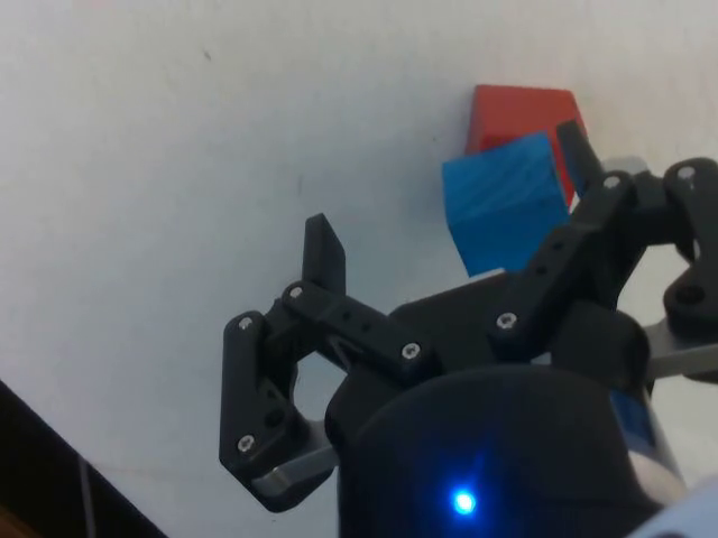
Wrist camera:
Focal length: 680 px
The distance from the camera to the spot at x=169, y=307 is 47.0 centimetres.
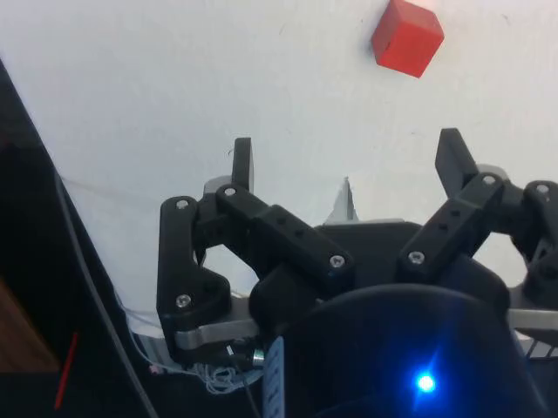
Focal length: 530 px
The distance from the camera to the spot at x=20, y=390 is 170.9 centimetres.
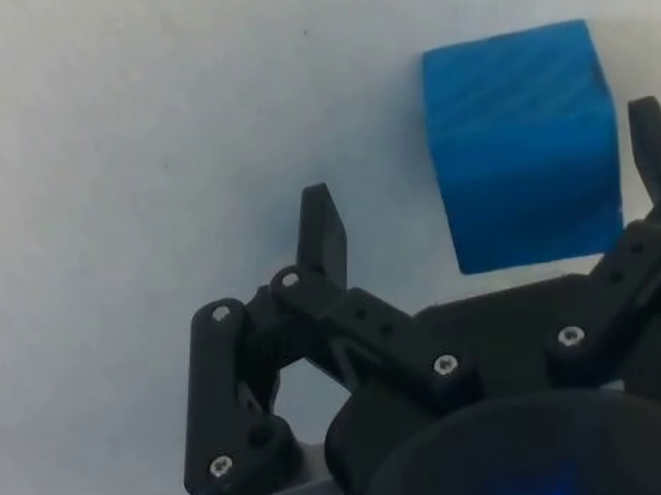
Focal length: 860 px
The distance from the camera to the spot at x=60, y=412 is 38.8 centimetres.
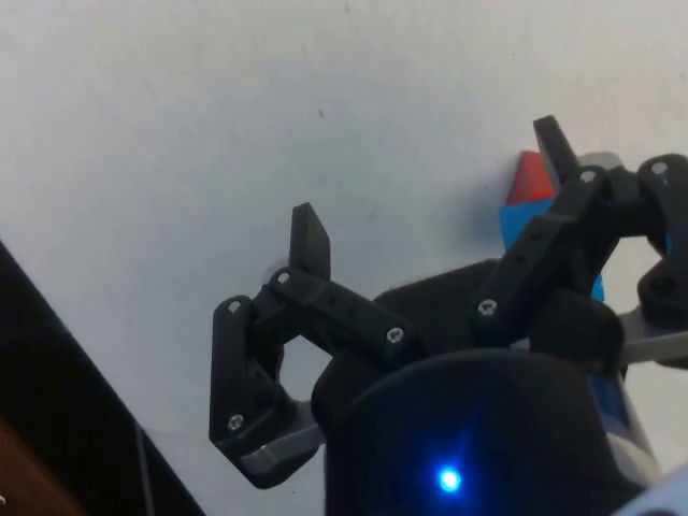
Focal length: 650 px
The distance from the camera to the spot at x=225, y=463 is 69.9 centimetres.
